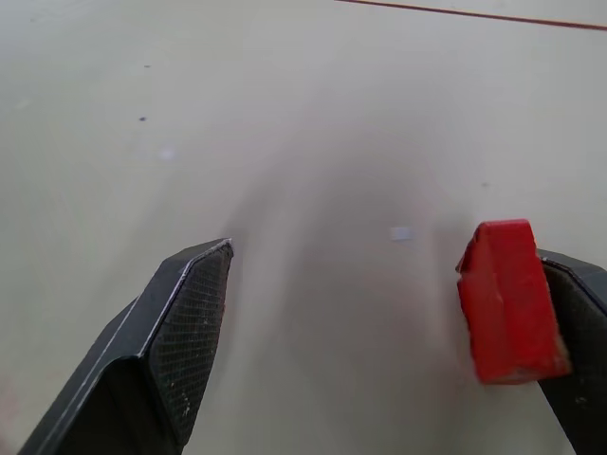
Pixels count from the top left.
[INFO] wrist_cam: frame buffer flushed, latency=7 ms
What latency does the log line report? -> The log line reports a latency of 7 ms.
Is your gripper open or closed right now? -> Your gripper is open, with a wide gap between its two fingers.
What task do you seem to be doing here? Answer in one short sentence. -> You seem to be handling a red block with your gripper, perhaps to pick it up or put it down.
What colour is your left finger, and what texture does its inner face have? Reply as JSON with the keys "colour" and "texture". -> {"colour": "black", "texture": "fine grid of small ridges"}
How much distance separates the camera from the red block at 510,300? (in inches) Just the number. -> 2.9
